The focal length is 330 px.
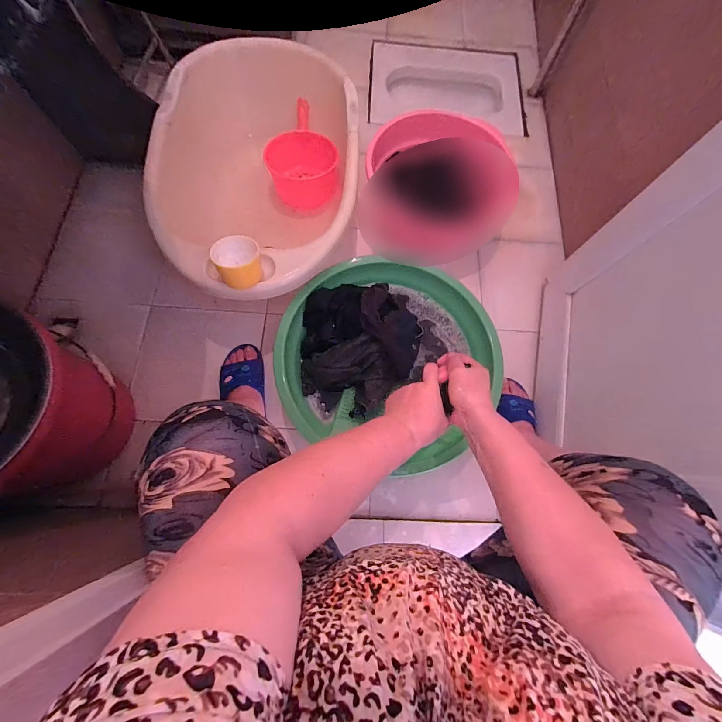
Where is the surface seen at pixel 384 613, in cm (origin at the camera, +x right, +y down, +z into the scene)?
(1.8, 19.5, 25.3)

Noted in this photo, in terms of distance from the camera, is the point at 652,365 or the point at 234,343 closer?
the point at 652,365

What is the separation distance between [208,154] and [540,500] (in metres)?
1.008

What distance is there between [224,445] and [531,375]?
0.823 meters

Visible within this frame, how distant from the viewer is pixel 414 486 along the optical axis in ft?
2.566

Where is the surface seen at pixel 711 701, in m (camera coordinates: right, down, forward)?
(0.220, 0.213, 0.205)

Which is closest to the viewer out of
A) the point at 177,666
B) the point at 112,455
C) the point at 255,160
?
the point at 177,666

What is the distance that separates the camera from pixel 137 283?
0.866m

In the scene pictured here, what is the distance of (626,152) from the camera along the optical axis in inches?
32.91

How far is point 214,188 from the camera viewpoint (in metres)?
0.821

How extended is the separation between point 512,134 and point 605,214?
1.866 ft

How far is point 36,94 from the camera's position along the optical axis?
2.571ft

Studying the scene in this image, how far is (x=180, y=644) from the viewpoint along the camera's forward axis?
15.9 centimetres

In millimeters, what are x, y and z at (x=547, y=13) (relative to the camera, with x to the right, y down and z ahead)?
(745, -1390, 1311)

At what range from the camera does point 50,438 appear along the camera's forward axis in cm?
53.0

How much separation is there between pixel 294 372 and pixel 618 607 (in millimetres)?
601

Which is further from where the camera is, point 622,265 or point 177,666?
point 622,265

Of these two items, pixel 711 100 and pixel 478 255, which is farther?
pixel 478 255

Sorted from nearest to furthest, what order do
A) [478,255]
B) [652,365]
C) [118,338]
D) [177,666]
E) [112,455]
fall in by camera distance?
[177,666] → [652,365] → [112,455] → [118,338] → [478,255]

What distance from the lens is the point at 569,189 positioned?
3.416 ft

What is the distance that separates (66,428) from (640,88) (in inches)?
57.58

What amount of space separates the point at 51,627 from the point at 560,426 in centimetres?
82.4

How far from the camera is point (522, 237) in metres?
1.109
